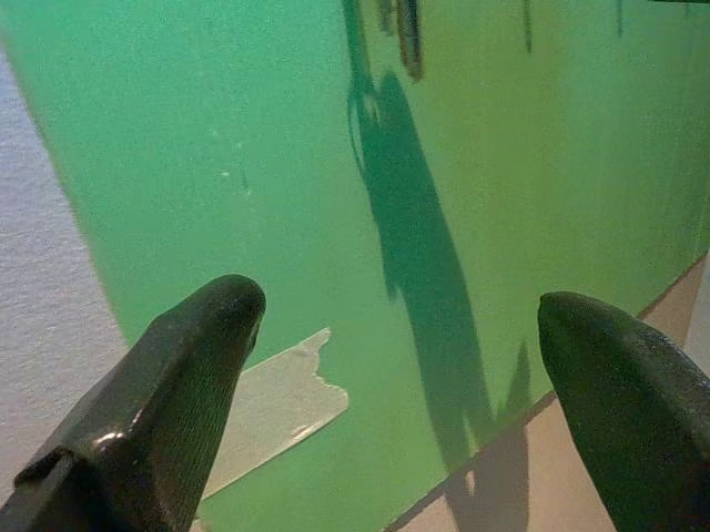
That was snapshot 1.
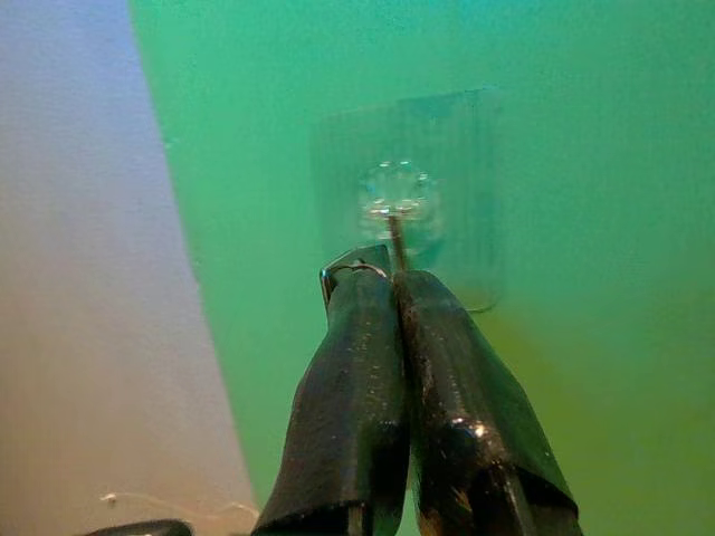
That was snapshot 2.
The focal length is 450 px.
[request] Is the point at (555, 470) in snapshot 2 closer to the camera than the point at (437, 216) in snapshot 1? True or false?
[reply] True.
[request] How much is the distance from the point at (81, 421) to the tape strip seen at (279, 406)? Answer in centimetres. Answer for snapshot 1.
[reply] 12.7
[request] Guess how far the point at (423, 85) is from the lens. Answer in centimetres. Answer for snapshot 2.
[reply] 10.5
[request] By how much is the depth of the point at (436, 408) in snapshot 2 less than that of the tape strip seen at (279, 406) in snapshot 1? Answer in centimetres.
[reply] 11.6
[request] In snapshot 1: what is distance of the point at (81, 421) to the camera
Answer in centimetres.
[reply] 5.5
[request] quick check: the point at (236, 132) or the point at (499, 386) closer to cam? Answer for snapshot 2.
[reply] point at (499, 386)
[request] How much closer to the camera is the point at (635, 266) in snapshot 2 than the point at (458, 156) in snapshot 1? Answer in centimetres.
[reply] 10.7
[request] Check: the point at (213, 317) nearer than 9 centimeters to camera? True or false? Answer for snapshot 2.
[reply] False.
